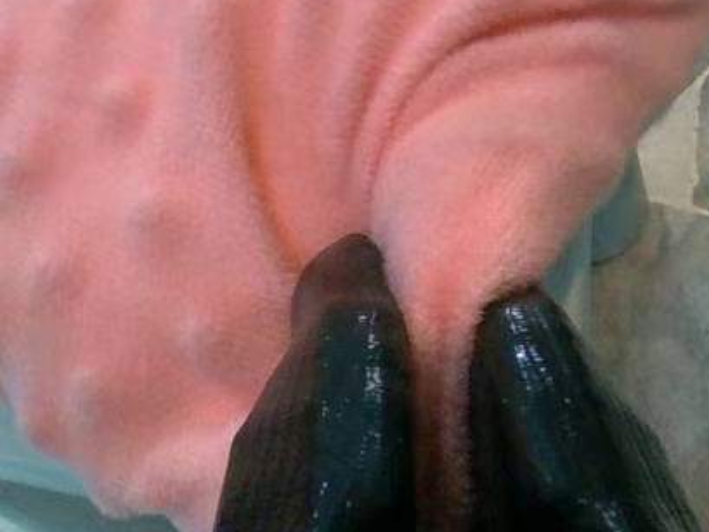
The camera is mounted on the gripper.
Operator: Depth to point (x=434, y=52), please. In centimeters, please. Digits only.
Robot: 9.9
Operator: distance camera the pillow at (x=465, y=214)
In centimeters, please. Digits only.
Robot: 7.9
Operator: In three-dimensional space, how far apart are point (x=205, y=141) and the pillow at (x=465, y=214) (centimeters)? Digits only.
Robot: 5.0
Operator: How far does point (x=472, y=229) lie from the point of view of this shot (centimeters)? Digits only.
Robot: 7.7
Operator: Estimate the camera's range to point (x=541, y=324). In centimeters, please. Digits only.
Robot: 6.8
Operator: From where this photo was taken, how far away is point (x=517, y=238) (centimeters)? Digits only.
Robot: 7.6
